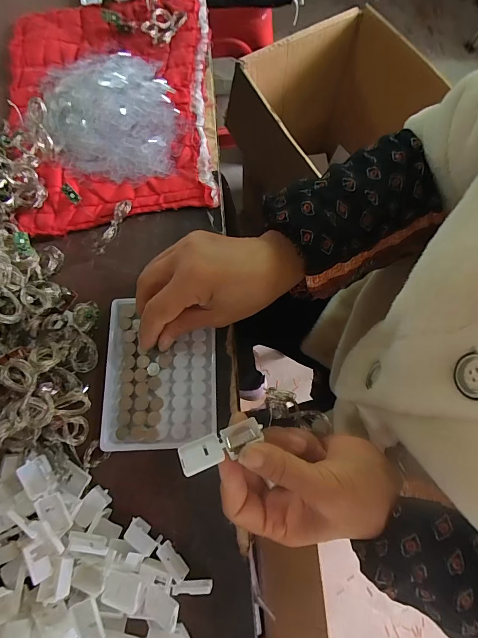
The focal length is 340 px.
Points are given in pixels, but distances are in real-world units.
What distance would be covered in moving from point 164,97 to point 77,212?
0.164m

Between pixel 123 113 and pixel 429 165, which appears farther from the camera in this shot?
pixel 123 113

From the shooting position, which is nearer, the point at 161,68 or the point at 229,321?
the point at 229,321

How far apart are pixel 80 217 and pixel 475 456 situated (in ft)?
1.217

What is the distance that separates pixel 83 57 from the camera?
39.8cm

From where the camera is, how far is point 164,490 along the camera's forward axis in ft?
0.914

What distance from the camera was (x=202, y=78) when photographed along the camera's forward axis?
388mm

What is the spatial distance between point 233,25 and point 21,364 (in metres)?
0.957

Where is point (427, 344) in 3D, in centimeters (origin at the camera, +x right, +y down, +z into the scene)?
(11.3, 1.5, 20.2)

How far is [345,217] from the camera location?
262mm

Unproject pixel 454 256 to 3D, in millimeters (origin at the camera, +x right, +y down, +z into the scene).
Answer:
(119, -35, 187)

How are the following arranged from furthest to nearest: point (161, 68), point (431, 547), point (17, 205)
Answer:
point (161, 68), point (17, 205), point (431, 547)

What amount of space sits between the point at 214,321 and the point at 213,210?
0.440 feet

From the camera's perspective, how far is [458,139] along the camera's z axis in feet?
0.833

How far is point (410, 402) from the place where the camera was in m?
0.218

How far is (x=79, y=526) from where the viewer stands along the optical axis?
10.09 inches

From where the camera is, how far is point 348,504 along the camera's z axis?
0.207 meters

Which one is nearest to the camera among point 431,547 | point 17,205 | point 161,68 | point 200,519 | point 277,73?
point 431,547

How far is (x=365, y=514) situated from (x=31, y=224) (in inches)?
14.80

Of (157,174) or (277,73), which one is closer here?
(157,174)

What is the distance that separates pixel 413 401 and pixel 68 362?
0.853 ft

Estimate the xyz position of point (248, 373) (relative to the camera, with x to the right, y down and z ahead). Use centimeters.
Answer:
(2.3, 12.5, 78.1)

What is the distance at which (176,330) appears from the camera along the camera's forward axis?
0.275m
